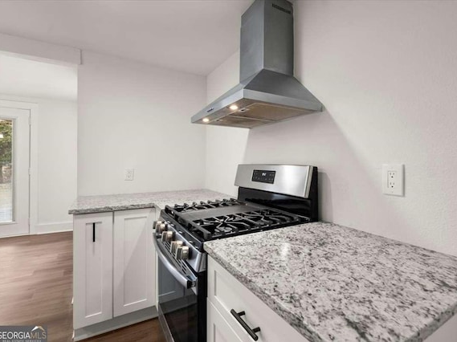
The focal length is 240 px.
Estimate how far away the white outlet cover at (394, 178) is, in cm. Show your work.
Opposite edges: (393, 163), (393, 195)
Real size ≈ 12.8 cm
Size in the image = 195 − 163 = 32 px
Distance from the camera = focal length × real size ÷ size in the image = 240 × 12.8 ÷ 32 = 96.0 cm
